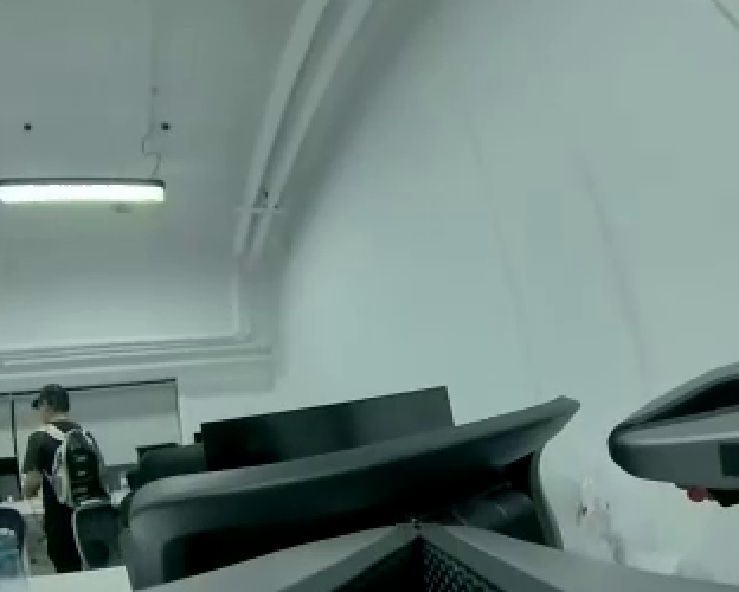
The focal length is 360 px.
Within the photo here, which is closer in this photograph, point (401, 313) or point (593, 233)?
point (593, 233)

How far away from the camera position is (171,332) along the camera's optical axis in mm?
3382

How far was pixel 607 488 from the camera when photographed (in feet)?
2.24

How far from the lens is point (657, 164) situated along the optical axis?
0.62 m

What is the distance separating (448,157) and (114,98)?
245.7 centimetres

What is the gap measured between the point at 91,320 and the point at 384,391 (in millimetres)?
3063

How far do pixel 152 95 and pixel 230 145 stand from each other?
0.76 m

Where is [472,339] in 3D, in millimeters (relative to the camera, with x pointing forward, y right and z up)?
(1176, 351, -147)

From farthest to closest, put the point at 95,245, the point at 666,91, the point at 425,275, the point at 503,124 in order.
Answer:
the point at 95,245, the point at 425,275, the point at 503,124, the point at 666,91

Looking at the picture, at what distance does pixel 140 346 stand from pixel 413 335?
9.543ft

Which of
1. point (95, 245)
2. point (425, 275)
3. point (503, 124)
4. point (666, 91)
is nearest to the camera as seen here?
point (666, 91)

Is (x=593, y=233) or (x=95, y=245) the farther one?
(x=95, y=245)

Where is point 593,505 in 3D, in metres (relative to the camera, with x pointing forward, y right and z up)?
(0.634, 0.508, -0.475)

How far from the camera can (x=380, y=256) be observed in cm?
180.2

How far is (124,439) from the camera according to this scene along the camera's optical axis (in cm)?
312.8

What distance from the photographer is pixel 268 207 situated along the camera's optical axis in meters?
2.85

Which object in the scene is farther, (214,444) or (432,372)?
(432,372)

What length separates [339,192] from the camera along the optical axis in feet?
7.60

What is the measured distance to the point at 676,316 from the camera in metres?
0.58

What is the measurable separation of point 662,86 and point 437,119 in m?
0.89

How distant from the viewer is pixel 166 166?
294.8cm

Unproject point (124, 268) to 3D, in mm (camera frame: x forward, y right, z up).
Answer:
(3320, -2458, 322)

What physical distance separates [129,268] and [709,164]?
4.17 metres
